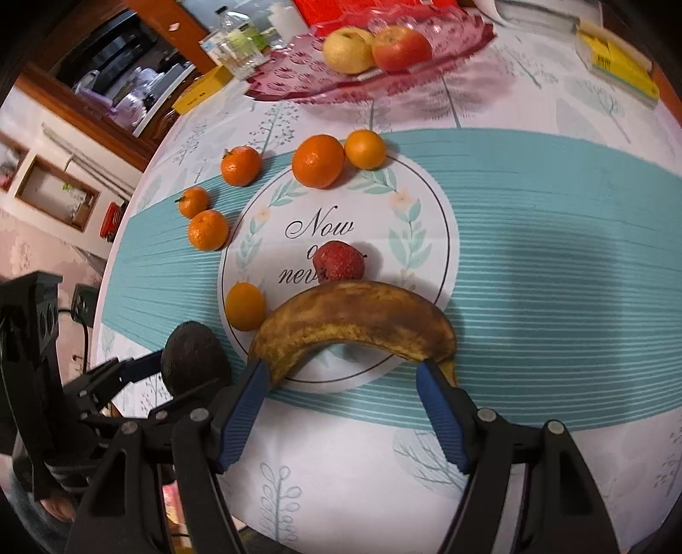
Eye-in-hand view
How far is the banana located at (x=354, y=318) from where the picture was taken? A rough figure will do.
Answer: Maybe 13 centimetres.
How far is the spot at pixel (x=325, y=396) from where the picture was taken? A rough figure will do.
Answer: Maybe 16 centimetres.
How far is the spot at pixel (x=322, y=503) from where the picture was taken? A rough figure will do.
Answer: Maybe 14 centimetres.
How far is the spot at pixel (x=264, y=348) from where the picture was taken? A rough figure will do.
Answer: Maybe 15 centimetres.
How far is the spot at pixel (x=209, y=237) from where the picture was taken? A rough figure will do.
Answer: Maybe 21 centimetres.
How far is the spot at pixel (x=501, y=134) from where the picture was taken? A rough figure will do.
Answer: Maybe 16 centimetres.
